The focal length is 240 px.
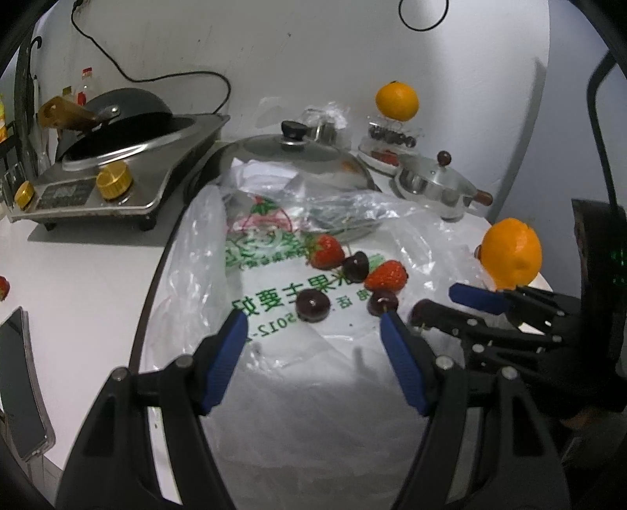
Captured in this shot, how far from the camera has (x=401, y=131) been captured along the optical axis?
0.456 meters

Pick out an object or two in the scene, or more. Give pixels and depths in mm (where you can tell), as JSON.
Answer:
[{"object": "cherry", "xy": [312, 305], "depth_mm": 184}, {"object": "phone", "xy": [19, 385]}]

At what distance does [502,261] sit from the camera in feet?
0.711

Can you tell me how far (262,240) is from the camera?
0.240 metres

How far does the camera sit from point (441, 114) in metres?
0.542

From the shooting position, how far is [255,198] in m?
0.221

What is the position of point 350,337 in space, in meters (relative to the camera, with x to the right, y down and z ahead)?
(0.031, 0.069, 0.189)

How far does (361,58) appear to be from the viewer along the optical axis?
44.6cm

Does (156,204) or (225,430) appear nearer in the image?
(225,430)

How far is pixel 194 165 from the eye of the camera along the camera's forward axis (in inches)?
15.44

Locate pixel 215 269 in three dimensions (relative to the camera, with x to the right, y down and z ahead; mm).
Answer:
(-60, 10, 140)

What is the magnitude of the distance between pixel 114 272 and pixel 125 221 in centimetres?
9.7

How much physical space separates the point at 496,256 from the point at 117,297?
0.411 m

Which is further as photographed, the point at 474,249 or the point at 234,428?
the point at 474,249

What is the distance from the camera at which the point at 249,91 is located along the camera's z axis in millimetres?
486

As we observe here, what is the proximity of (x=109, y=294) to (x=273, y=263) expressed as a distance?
0.177 meters

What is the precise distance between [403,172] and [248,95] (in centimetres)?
42.3

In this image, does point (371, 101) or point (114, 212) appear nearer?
point (114, 212)
